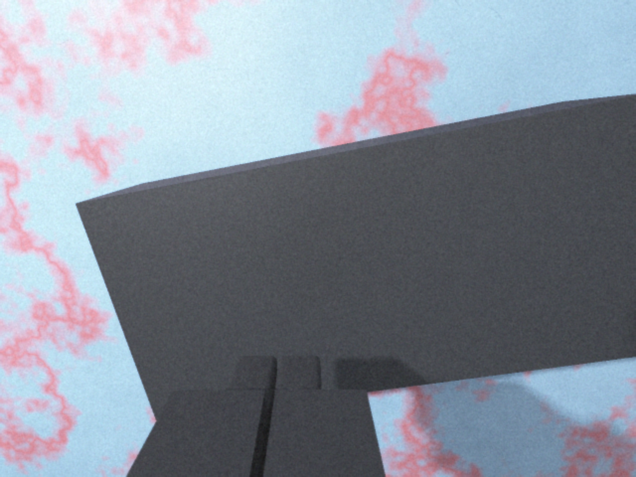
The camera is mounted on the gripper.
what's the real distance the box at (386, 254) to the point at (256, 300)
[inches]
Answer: 2.3 inches.
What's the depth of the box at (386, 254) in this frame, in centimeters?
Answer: 15.3 centimeters.
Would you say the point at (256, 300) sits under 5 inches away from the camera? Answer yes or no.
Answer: No.
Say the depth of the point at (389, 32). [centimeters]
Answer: 18.1 centimeters.
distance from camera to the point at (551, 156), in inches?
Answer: 5.5 inches.
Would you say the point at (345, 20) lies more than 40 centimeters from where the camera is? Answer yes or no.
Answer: No.
